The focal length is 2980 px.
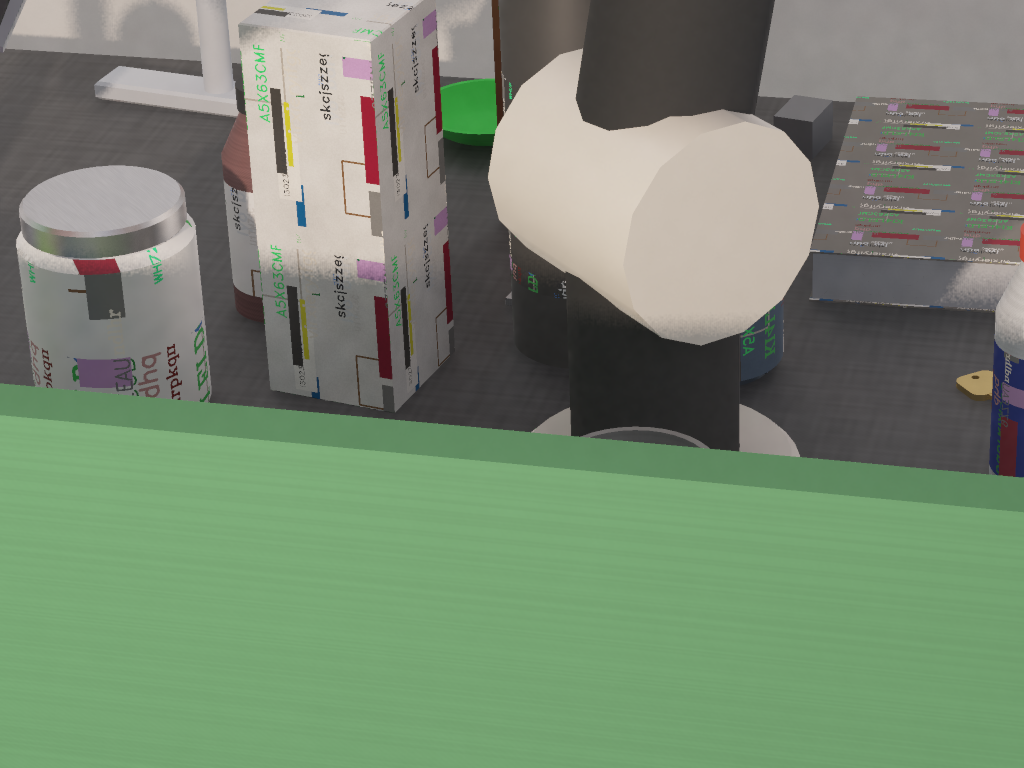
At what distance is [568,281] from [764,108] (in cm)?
51.7

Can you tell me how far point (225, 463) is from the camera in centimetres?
93.4

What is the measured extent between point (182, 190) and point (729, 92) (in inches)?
12.65

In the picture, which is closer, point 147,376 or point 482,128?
point 147,376

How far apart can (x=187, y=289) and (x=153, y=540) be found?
1.655 ft

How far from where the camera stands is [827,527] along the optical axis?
0.889 metres

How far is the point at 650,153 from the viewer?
1.239 metres

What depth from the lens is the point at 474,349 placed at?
154.1 centimetres

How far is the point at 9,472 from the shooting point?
957mm

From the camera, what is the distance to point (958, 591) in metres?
0.888

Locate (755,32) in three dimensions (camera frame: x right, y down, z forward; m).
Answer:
(0.102, -0.148, 1.253)

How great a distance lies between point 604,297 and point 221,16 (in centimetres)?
58.5

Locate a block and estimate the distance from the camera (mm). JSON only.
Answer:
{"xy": [807, 123], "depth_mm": 1724}

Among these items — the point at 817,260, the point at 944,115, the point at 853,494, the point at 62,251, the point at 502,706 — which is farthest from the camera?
the point at 944,115

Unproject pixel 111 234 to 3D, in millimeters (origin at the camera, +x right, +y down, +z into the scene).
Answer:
(-190, -71, 1412)

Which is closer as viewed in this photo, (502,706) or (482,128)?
(502,706)

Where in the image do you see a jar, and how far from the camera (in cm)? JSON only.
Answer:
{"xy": [113, 285], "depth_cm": 142.0}

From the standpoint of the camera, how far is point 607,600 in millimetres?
922

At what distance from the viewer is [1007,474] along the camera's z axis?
1.370 meters
